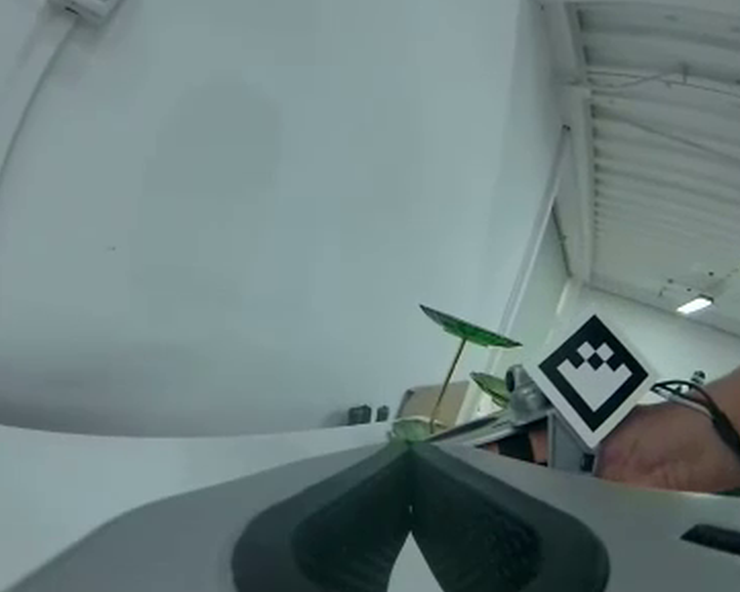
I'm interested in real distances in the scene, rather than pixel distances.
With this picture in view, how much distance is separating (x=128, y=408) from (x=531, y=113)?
1723mm

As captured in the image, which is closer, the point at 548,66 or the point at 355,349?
the point at 355,349

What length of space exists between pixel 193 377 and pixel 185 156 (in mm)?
356

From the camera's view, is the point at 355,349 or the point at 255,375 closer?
the point at 255,375

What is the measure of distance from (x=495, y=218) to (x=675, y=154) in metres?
1.744

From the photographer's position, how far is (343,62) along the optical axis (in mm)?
504

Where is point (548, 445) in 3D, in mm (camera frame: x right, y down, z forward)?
(102, 89, 154)

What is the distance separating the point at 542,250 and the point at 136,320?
309.3 centimetres

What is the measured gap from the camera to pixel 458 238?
1.028 metres

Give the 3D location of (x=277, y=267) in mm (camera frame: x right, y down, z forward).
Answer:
(-170, -52, 565)

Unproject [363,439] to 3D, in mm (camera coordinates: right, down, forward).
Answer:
(-15, 271, 558)

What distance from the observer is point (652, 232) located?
8.276 ft

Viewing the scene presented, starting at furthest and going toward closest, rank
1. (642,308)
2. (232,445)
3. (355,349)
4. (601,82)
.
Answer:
1. (642,308)
2. (601,82)
3. (355,349)
4. (232,445)

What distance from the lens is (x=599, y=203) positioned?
261.7 centimetres

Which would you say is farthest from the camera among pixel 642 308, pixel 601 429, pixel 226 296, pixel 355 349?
pixel 642 308

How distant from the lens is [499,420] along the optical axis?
20.2cm

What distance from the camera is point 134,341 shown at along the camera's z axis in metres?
0.413

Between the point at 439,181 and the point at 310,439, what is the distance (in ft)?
2.408

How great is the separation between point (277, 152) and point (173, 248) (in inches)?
8.96

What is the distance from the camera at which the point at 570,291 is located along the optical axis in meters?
4.378

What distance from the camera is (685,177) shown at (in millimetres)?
1563

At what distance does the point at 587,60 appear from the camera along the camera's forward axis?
1.249 meters

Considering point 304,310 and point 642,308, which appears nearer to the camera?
point 304,310
